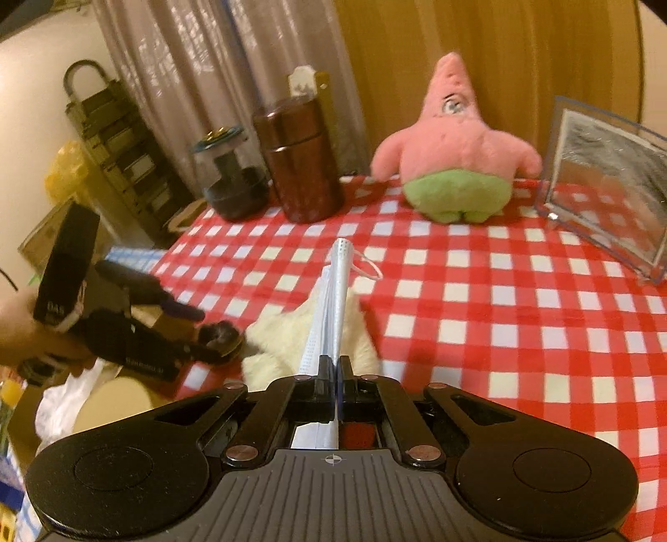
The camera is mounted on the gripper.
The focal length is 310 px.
Can you tell me which is farther away, the point at <192, 264> or the pale blue face mask at <334, 304>? Use a full sentence.
Comparing how far the point at <192, 264> and the pale blue face mask at <334, 304> are from the camera, the farther is the point at <192, 264>.
Where along the depth axis is the point at <358, 76>, counting from the camera? I need it in cm. Use a full sentence.
Seen from the camera, the point at <358, 76> lies at a depth of 43.3 cm.
What distance is the tan round lid at <113, 409> from the camera at? I need it in cm. Use a full sentence.
The estimated depth of the tan round lid at <113, 409> from the camera is 16.2 cm.
Depth of the point at <433, 365> from the viewer? I need it in cm. Answer in a sentence.
The camera's distance to the point at <433, 365> comes out to 27.8 cm.
The scrunchie at <219, 334> is how far from the camera? I need it in cm. Use a full sentence.
The camera sees the scrunchie at <219, 334> at a depth of 33.3 cm.
depth check: the point at <101, 272> beyond the point at <359, 111>? True or false?
false
